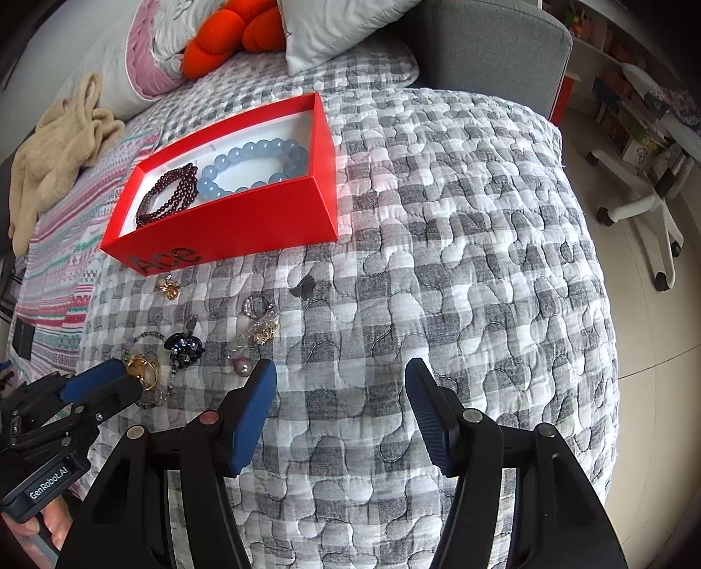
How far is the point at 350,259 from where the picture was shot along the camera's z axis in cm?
15.9

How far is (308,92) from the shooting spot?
286 mm

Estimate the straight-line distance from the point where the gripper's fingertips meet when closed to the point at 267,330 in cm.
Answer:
5.2

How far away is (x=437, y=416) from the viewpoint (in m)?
0.076

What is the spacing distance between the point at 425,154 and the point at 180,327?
8.76 inches

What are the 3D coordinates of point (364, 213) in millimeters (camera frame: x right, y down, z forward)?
(14, -53, 169)

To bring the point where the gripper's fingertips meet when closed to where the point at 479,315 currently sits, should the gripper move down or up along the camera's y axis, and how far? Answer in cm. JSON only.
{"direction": "up", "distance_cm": 2.6}

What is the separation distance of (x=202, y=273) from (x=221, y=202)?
7.7 centimetres

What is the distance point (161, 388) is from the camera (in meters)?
0.152

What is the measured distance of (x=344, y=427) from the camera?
0.125 meters

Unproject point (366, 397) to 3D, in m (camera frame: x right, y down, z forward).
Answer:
(0.012, 0.052, 0.130)

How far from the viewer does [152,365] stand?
160 mm

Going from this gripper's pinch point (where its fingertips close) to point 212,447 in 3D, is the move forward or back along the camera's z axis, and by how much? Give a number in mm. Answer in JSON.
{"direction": "back", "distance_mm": 67}

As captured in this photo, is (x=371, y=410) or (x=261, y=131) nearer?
(x=371, y=410)

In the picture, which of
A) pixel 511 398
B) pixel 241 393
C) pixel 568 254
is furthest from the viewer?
pixel 568 254

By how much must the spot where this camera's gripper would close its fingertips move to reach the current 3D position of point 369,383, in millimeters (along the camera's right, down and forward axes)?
(13, 8, 3)

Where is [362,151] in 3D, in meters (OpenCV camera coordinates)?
(0.016, -0.116, 0.194)

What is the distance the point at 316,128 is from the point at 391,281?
9.7 centimetres

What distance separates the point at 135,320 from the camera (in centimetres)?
17.9

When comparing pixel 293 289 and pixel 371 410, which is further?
pixel 293 289

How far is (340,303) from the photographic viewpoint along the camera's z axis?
0.152 meters

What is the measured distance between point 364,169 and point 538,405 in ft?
0.638

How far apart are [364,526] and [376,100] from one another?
1.124ft

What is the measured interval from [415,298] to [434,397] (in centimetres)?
7.0

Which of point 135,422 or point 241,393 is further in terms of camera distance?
point 135,422

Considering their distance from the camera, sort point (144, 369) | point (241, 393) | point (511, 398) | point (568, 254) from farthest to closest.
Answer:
point (144, 369), point (568, 254), point (511, 398), point (241, 393)

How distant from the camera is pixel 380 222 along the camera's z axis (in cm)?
16.7
